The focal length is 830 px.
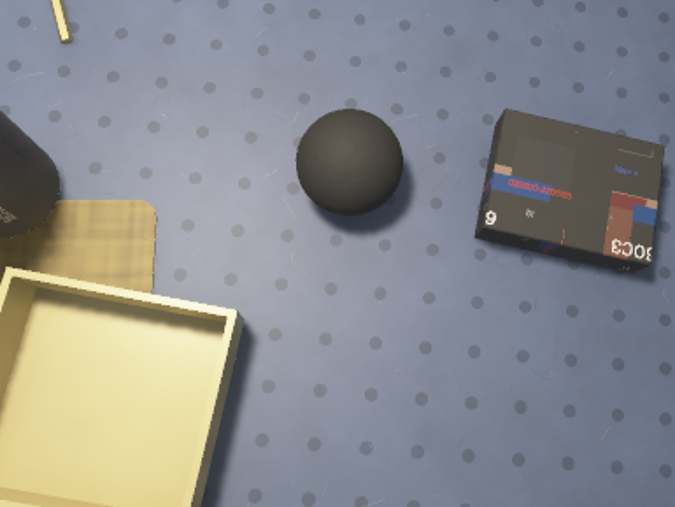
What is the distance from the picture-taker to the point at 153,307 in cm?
44.3

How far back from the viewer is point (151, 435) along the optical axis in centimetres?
43.7

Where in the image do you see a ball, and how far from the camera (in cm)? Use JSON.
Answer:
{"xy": [349, 162], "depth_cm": 41.1}

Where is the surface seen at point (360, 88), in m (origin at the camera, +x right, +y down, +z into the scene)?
(0.014, -0.096, 0.477)

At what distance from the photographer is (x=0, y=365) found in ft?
1.399

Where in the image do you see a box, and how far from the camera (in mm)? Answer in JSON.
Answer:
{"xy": [570, 192], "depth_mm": 437}

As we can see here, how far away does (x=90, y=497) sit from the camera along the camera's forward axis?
432 millimetres

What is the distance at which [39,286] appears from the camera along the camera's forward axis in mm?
447

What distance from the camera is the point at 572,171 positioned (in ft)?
1.442

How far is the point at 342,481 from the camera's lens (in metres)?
0.439

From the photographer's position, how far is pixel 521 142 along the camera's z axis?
44.2 cm
